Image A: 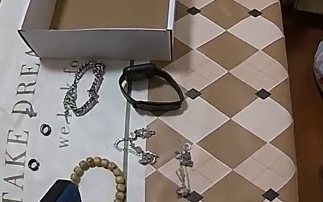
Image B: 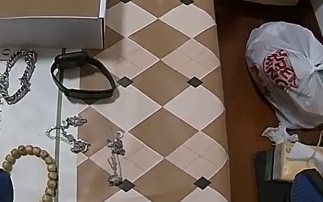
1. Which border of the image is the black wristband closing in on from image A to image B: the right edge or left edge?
left edge
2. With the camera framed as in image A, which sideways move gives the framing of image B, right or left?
right
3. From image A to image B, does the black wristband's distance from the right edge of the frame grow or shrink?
grow
